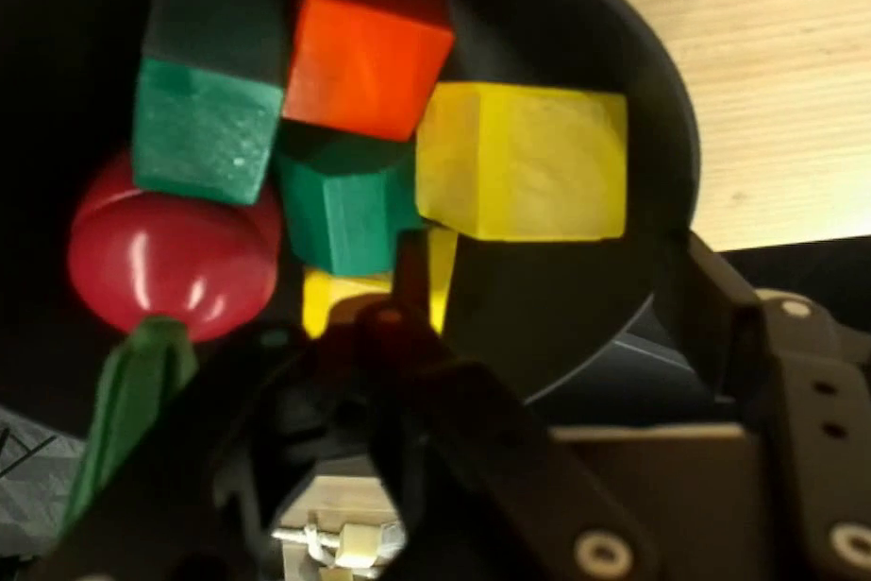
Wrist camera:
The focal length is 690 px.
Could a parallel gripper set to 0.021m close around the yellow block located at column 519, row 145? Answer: No.
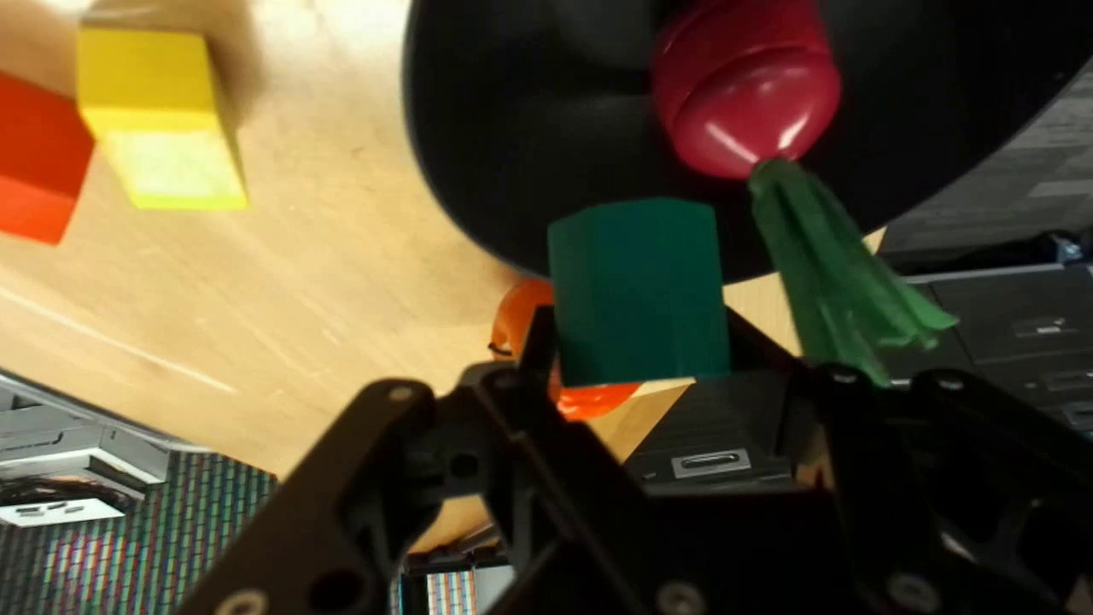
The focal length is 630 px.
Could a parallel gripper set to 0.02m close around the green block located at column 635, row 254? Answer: No.
